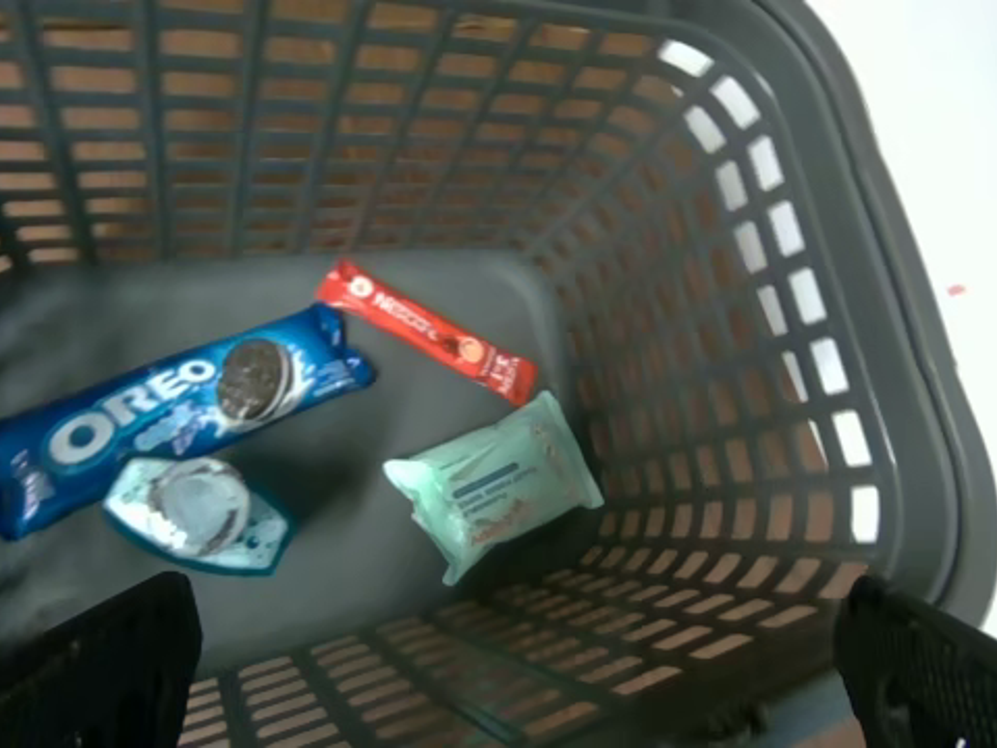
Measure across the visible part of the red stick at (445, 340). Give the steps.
Real span ≈ 15.7 cm
Edges: (327, 276), (533, 387)
Apparent span = √((533 - 327)² + (387 - 276)²) = 234 px
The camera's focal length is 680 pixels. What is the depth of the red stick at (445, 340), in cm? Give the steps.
Distance from the camera = focal length · real span / apparent span = 680 · 15.7 / 234 = 45.6 cm
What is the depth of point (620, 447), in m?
0.451
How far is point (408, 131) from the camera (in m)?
0.331
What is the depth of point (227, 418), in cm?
37.0
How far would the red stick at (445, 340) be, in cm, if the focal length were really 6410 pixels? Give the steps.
Distance from the camera = focal length · real span / apparent span = 6410 · 15.7 / 234 = 430.1 cm
